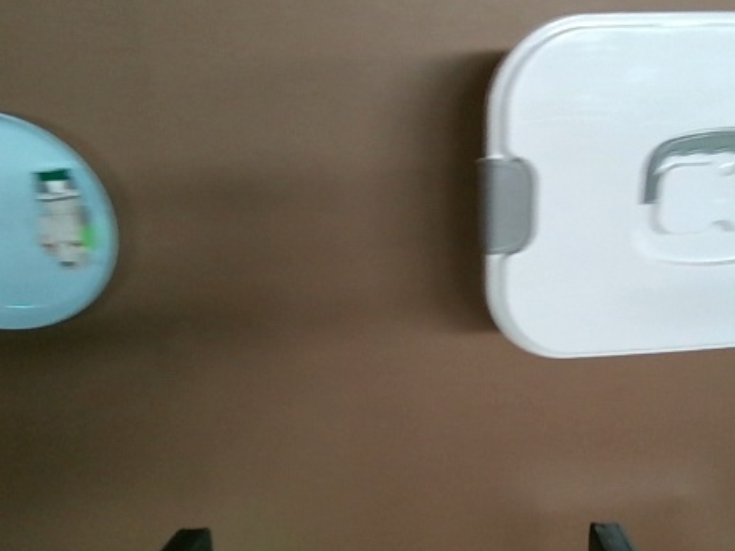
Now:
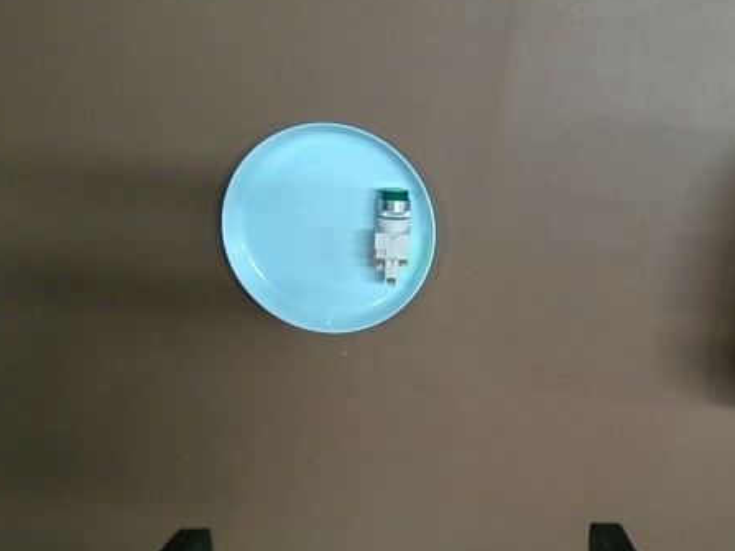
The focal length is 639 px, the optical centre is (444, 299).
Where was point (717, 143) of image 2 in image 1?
[384, 70]
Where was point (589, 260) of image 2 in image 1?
[287, 210]
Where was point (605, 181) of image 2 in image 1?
[280, 127]
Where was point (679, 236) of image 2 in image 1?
[372, 170]
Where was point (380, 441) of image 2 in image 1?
[129, 429]
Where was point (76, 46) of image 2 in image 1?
out of view
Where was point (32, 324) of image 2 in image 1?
out of view
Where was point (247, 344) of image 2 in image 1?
out of view
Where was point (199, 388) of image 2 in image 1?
out of view
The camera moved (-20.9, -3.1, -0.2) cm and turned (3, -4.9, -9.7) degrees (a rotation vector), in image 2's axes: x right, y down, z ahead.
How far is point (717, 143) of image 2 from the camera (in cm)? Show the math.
Match in image 1: (384, 70)
Lens distortion: small
Corrected for the turn = (384, 70) rotated by (-3, 4.9, 9.7) degrees = (475, 105)
Parallax in x = 475 - 717 = -242 px
Pixels from centre = 475 - 444 = 31 px
Depth = (focal length · move right - pixels from centre · move ahead) / parallax = (639 · (-20.9) - 31 · (-0.2)) / (-242) = (-13355.1 - (-6.2)) / (-242) = -13348.9 / (-242) = 55.2 cm
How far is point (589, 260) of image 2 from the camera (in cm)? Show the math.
Match in image 1: (287, 210)
Lens distortion: small
Corrected for the turn = (287, 210) rotated by (-3, 4.9, 9.7) degrees = (358, 225)
Parallax in x = 358 - 589 = -231 px
Pixels from centre = 358 - 444 = -86 px
Depth = (focal length · move right - pixels from centre · move ahead) / parallax = (639 · (-20.9) - (-86) · (-0.2)) / (-231) = (-13355.1 - 17.2) / (-231) = -13372.3 / (-231) = 57.9 cm
